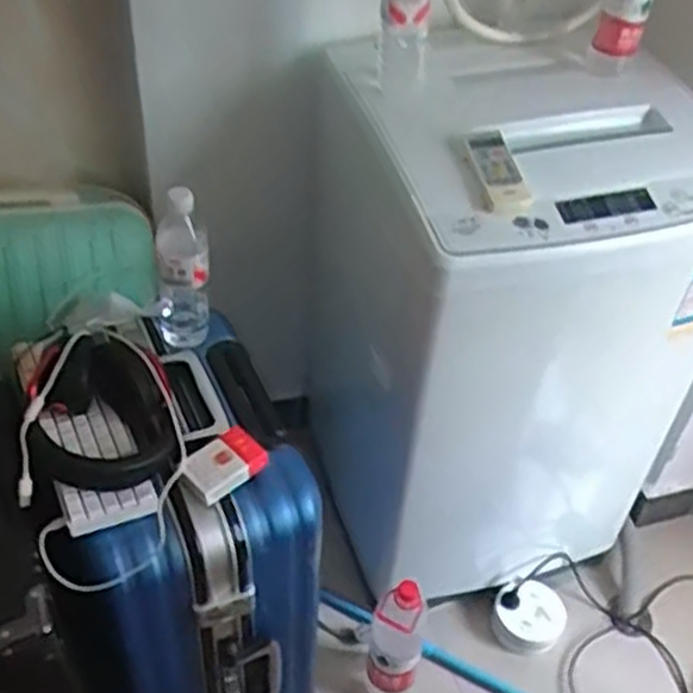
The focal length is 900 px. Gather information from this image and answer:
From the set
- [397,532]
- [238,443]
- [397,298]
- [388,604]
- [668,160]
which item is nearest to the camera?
[238,443]

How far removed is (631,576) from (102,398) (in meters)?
1.16

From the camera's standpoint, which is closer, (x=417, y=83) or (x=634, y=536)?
(x=417, y=83)

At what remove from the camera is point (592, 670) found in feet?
5.39

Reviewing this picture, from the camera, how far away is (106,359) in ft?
3.41

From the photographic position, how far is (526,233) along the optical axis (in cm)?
113.4

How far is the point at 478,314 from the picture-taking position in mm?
1191

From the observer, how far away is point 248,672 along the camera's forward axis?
1201mm

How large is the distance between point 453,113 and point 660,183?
310 millimetres

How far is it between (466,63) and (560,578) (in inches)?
39.31

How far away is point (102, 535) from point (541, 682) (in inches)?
37.59

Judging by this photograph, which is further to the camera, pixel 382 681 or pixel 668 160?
pixel 382 681

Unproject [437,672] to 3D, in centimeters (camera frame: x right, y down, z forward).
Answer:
(16.3, 58.4, 159.7)

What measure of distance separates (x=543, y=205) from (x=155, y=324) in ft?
1.79

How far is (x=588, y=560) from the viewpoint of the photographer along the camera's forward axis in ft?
5.81

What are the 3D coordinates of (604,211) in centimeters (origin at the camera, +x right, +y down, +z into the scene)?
(32.7, -17.1, 116.6)

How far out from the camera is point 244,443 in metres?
1.06

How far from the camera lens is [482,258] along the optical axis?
111.7cm

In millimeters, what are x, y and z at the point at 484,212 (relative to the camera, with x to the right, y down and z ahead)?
(175, -171, 1167)

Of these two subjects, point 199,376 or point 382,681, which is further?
point 382,681

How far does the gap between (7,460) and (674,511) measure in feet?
4.41

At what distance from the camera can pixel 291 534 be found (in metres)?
1.06

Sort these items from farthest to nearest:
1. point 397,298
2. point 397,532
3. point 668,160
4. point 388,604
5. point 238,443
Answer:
1. point 397,298
2. point 397,532
3. point 388,604
4. point 668,160
5. point 238,443
